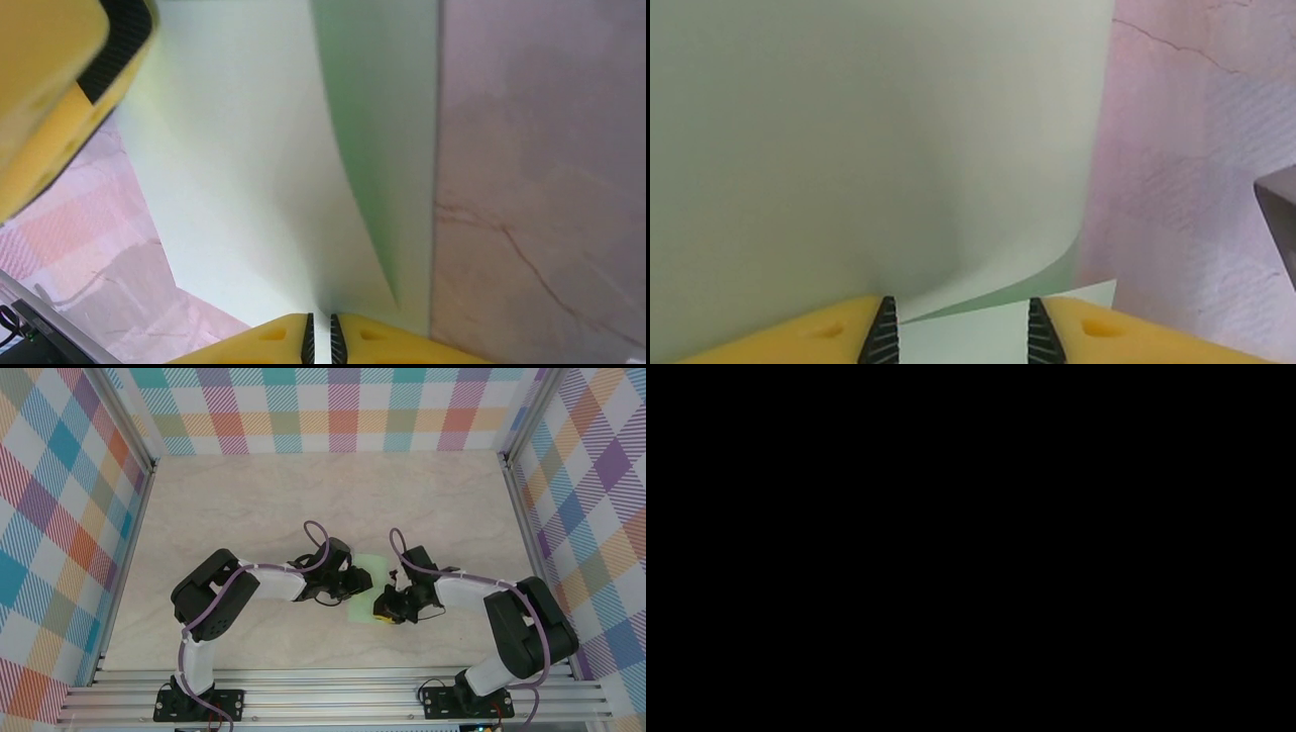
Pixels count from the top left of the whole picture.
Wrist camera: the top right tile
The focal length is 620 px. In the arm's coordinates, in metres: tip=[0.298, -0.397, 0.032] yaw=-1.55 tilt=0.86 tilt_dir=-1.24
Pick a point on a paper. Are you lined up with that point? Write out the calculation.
Paper: at (886, 27)
Where the gripper would land if lowered straight down: (907, 299)
Gap right in the picture ≈ -0.004 m
Gap up in the picture ≈ 0.045 m
Picture right, in the arm's axes = (cos(yaw), sin(yaw)) = (cos(-1.55), sin(-1.55)) = (0.021, -1.000)
Picture up, in the arm's axes = (-sin(yaw), cos(yaw)) = (1.000, 0.021)
Move = gap right × picture right + gap up × picture up = -0.004 × (0.021, -1.000) + 0.045 × (1.000, 0.021) = (0.045, 0.005) m
Goal = tip + move = (0.298, -0.397) + (0.045, 0.005) = (0.343, -0.392) m
Distance to move = √(0.045² + 0.005²) = 0.045 m
Lined up (within 0.02 m)? 0.045 ≥ 0.02, so no
